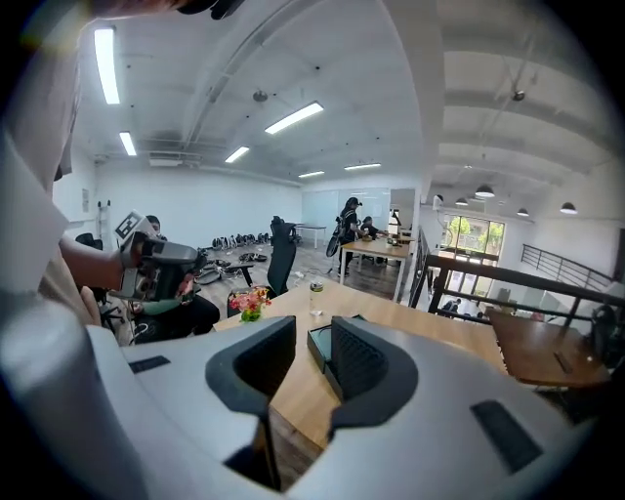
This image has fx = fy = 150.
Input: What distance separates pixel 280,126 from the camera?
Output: about 209 cm
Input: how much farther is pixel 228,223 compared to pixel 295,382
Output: about 441 cm
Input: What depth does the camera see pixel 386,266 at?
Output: about 369 cm
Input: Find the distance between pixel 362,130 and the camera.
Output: about 327 cm
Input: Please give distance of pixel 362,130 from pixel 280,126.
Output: about 249 cm
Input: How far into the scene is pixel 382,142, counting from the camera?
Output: about 367 cm
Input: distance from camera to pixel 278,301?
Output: about 82 cm
